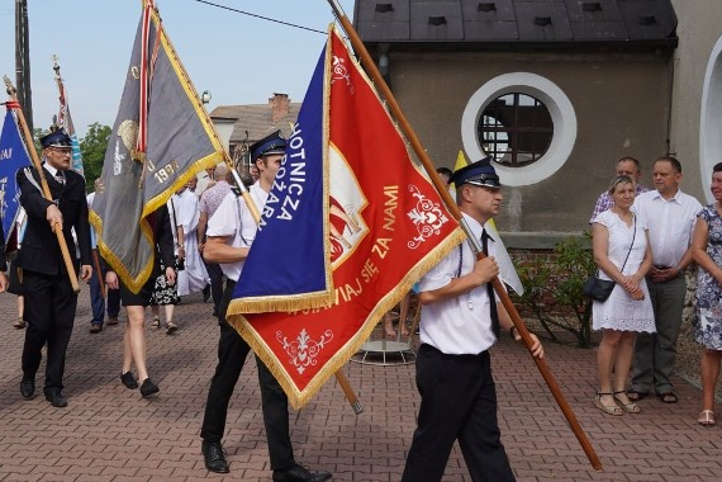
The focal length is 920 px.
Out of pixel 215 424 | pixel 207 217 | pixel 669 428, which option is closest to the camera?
pixel 215 424

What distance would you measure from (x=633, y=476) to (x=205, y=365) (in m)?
4.38

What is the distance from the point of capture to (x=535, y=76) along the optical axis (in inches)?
480

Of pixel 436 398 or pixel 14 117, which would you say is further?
pixel 14 117

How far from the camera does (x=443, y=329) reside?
432 centimetres

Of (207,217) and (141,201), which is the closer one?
(141,201)

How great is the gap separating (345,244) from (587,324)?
585 cm

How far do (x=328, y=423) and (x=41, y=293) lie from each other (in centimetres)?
245

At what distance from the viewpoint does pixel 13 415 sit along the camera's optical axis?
684 centimetres

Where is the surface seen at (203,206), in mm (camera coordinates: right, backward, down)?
(-1859, -10775, -410)

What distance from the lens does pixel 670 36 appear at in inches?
465

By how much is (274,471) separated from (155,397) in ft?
8.18

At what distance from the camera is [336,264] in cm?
445

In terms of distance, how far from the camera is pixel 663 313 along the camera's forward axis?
762cm

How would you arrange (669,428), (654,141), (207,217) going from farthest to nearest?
(654,141) → (207,217) → (669,428)

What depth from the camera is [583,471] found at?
18.6 ft

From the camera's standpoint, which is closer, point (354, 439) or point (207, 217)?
point (354, 439)

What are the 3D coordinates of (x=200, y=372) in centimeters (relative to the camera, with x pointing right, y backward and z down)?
(-147, -842, 120)

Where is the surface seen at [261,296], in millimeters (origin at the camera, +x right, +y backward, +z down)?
(-492, -4542, 272)

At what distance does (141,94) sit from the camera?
649cm

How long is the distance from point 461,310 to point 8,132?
521 centimetres

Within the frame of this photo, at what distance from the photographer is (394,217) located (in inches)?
175

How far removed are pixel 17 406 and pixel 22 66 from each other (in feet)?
38.4
